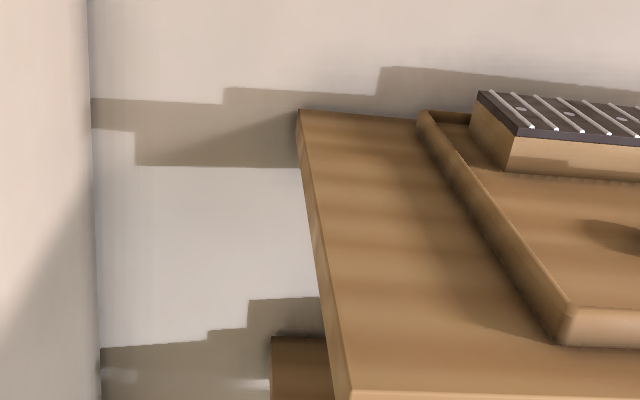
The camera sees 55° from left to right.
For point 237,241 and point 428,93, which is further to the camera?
point 237,241

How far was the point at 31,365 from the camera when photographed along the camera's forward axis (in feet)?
0.961

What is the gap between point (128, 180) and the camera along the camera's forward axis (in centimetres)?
39.4

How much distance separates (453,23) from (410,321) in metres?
0.227

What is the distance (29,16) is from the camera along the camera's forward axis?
0.836 ft

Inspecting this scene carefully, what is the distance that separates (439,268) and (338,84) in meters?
0.179

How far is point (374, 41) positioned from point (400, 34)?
0.053ft

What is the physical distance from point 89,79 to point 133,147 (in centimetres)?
4.8

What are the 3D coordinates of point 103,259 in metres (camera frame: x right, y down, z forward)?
(-0.148, 0.041, 0.419)

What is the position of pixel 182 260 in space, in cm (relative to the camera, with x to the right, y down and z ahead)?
(-9.5, 4.2, 42.5)

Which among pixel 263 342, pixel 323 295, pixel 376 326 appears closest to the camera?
pixel 376 326

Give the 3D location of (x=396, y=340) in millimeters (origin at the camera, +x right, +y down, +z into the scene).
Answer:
(24, 44, 190)

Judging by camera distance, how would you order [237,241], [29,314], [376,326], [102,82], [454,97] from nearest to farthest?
[376,326] → [29,314] → [102,82] → [454,97] → [237,241]

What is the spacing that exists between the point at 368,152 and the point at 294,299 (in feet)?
0.528

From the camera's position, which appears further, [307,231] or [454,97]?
[307,231]

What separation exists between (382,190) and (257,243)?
0.158m

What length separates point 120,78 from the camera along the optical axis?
0.364 meters

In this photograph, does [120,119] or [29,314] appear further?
[120,119]

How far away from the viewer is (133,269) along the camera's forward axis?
424 millimetres

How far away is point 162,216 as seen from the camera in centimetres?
40.8

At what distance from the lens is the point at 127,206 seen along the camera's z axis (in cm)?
40.2

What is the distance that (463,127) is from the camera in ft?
1.193

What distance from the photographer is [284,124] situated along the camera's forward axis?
38.6 centimetres
